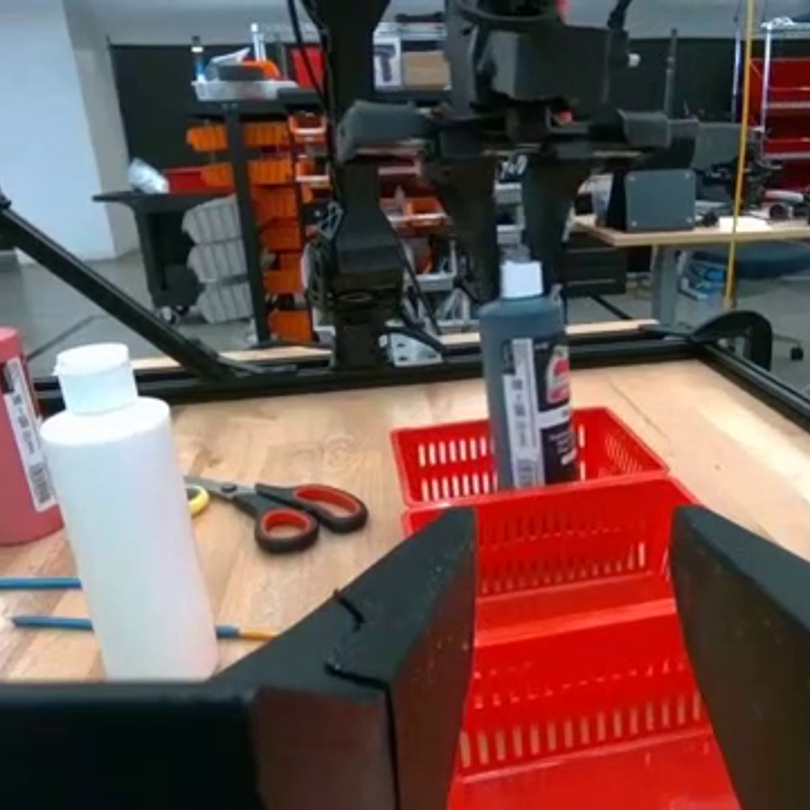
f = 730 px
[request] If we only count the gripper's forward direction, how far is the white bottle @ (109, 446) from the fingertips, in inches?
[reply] Roughly 6.6 in.
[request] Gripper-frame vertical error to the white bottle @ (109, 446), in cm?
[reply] Move 6.0 cm down.
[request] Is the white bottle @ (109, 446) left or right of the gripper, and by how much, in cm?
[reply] My estimate is 16.8 cm left.
